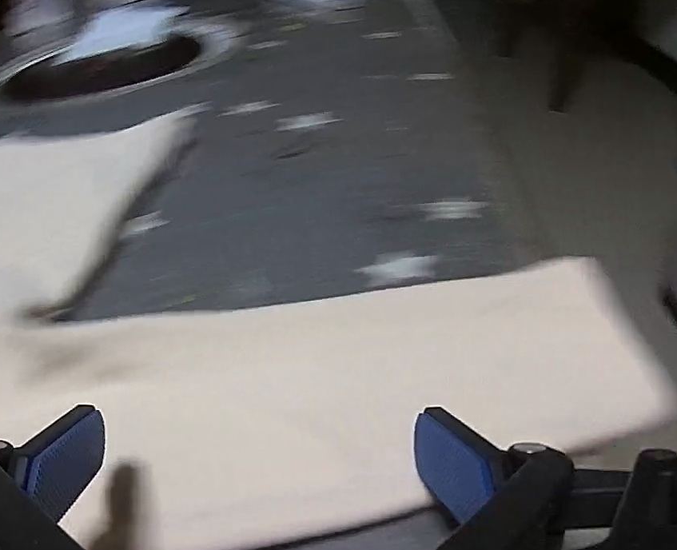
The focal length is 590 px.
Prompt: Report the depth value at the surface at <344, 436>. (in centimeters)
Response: 17.1 cm

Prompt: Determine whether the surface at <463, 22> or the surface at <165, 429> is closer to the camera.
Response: the surface at <165, 429>

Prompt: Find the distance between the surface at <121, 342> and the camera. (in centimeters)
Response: 19.9 cm

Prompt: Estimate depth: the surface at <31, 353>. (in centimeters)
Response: 19.4 cm

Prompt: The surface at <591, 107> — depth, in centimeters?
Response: 222.3 cm

